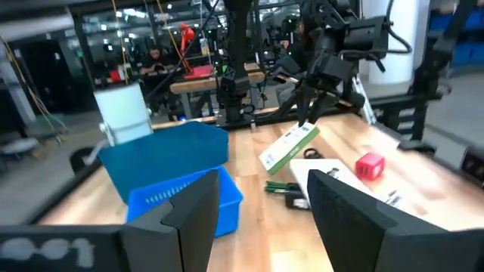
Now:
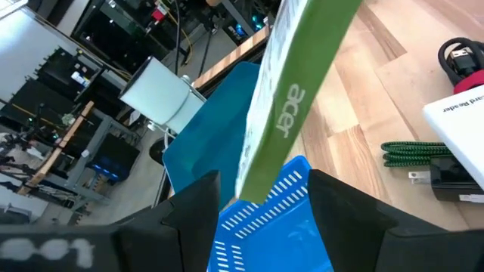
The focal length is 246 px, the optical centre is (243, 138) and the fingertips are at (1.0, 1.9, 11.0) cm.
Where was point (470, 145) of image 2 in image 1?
[303, 177]
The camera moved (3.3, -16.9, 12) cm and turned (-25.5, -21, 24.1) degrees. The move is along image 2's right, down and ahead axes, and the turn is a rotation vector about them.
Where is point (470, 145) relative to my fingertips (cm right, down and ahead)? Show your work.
In image 1: (303, 177)
Lens distortion: small
Without the rotation = (303, 177) rotated by (25.5, 21, -24.1) degrees = (407, 5)
Disparity in y = 5 - 145 = -140 px
Pixels from centre = 5 - 138 = -133 px
Depth = (focal length · move down - pixels from centre · move ahead) / disparity = (246 · (-16.9) - (-133) · 12) / (-140) = (-4157.4 - (-1596)) / (-140) = -2561.4 / (-140) = 18.3 cm
Right of the camera ≈ 17.1 cm
Down from the camera ≈ 0.5 cm
From the fingertips = (right, down, depth) - fingertips = (17.1, 0.5, 18.3) - (1.0, 1.9, 11.0) = (16.1, -1.4, 7.3) cm
Between the fingers? no
